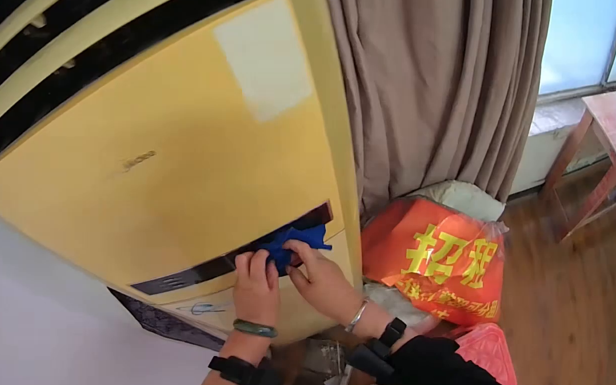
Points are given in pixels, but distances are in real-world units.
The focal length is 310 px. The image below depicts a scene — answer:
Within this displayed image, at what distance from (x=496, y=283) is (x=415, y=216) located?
51.6cm

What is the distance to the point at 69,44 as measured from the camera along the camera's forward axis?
162 millimetres

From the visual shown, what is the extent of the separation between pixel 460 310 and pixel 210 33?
3.927 feet

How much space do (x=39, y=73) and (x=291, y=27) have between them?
8.58 inches

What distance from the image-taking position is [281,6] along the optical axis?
213 millimetres

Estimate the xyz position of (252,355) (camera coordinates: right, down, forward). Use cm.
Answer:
(-6.8, 23.0, 38.3)

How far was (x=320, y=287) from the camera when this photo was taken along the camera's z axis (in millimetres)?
441

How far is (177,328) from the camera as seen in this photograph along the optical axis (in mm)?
758

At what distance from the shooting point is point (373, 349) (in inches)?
14.69

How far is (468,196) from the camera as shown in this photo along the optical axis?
1.036m

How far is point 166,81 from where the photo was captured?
216 millimetres

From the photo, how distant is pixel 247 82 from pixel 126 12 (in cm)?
12.0

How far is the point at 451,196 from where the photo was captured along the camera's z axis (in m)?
0.999

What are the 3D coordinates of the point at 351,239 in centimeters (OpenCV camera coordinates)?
(10.3, 10.9, 70.7)

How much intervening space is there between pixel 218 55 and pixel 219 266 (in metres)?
0.364

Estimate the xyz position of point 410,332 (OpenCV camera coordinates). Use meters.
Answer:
(0.156, 0.205, 0.401)

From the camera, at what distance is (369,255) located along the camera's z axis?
3.081ft

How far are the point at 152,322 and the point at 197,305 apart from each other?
23.3 centimetres
